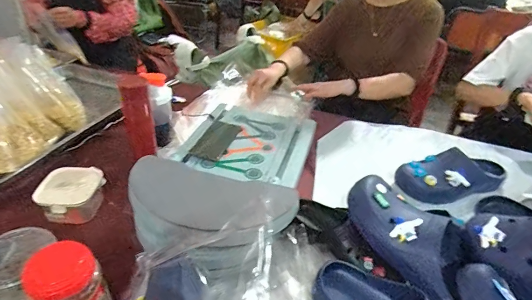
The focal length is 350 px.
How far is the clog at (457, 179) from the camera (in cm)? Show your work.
Edge pixels: (400, 189), (496, 163)
Real size: about 24.0 cm
Size in the image = sqrt((496 - 400)^2 + (189 - 163)^2) = 99 px
Depth = focal length * real size / size in the image = 350 * 24.0 / 99 = 84.8 cm
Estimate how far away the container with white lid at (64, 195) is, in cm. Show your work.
Edge pixels: (31, 196), (103, 196)
Real size: about 15.0 cm
Size in the image = 103 - 31 = 72 px
Depth = focal length * real size / size in the image = 350 * 15.0 / 72 = 72.9 cm
